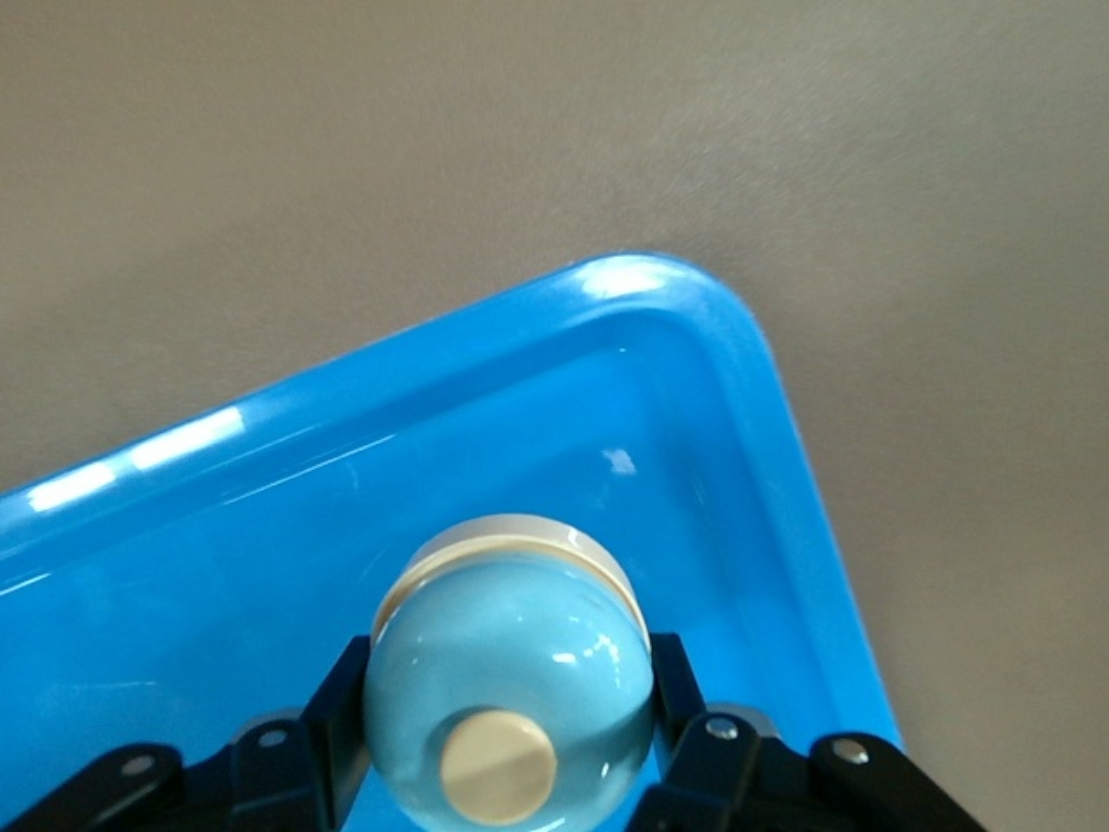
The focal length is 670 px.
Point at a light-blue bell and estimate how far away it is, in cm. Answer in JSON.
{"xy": [513, 669], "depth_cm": 11.8}
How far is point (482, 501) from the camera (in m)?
0.20
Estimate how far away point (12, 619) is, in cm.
19.2
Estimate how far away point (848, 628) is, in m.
0.17
